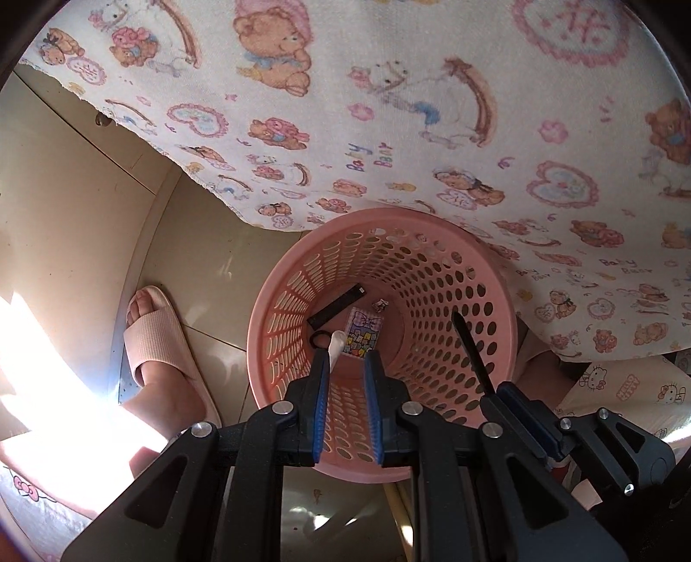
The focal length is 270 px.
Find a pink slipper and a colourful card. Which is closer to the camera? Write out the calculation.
Pink slipper: pixel (160, 346), depth ≈ 31.2 cm
Colourful card: pixel (366, 335), depth ≈ 39.3 cm
Compare the depths: 31.2 < 39.3
Closer to the camera: pink slipper
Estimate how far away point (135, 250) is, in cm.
33.0
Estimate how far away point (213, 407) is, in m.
0.367
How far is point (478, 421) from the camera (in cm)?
21.6
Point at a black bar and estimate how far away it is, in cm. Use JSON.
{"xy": [337, 305], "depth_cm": 41.1}
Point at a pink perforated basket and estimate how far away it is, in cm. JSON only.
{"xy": [268, 346], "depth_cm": 21.3}
